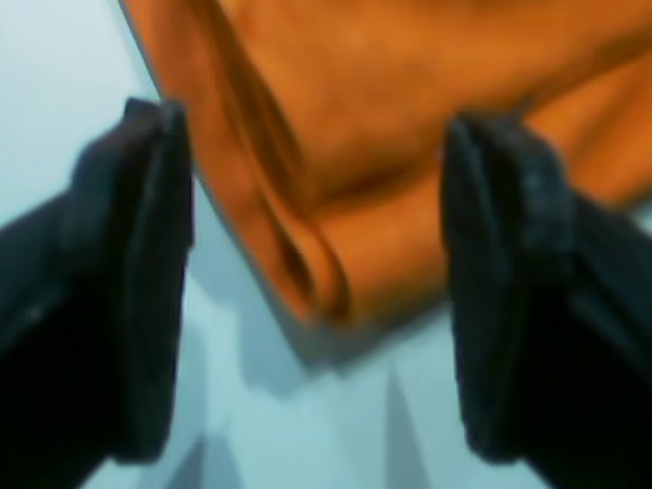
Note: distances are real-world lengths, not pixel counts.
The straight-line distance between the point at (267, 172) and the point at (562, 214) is 100mm.
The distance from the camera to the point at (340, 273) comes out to 170mm.
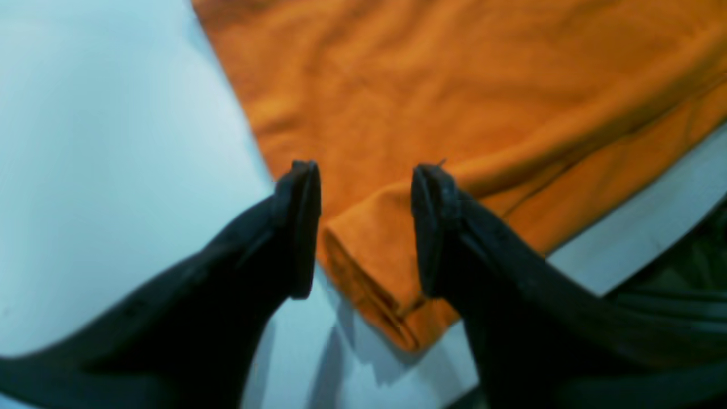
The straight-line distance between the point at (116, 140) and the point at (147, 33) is 75mm.
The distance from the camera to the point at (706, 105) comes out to 239mm.
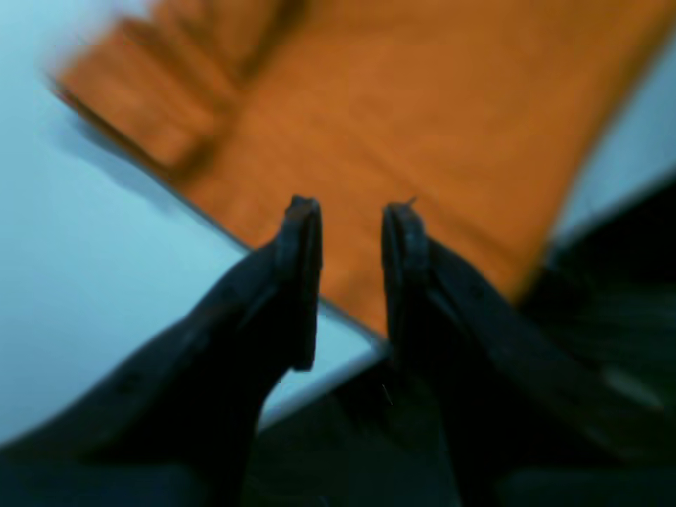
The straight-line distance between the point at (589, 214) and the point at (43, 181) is 359mm.
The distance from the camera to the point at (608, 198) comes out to 268mm.
